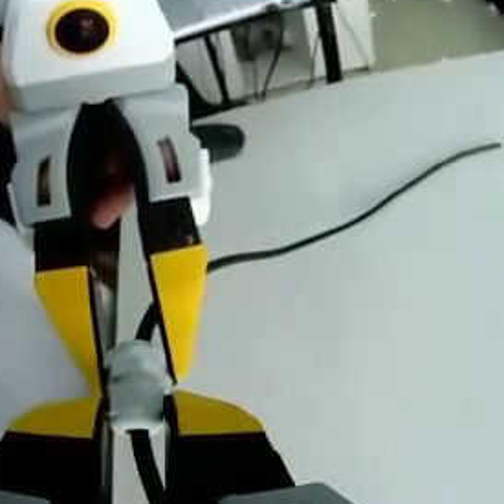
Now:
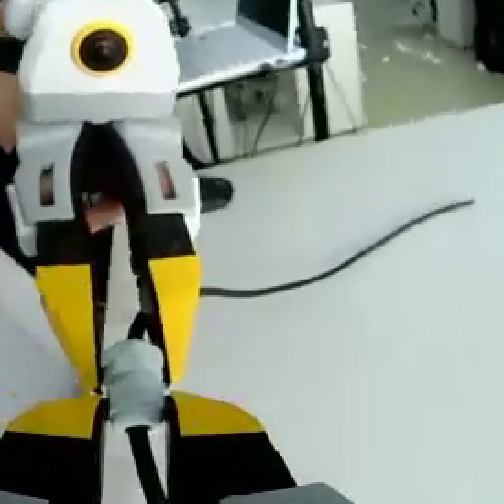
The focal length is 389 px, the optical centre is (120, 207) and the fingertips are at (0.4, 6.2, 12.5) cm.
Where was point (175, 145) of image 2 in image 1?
[179, 117]
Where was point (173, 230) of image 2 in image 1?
[177, 217]
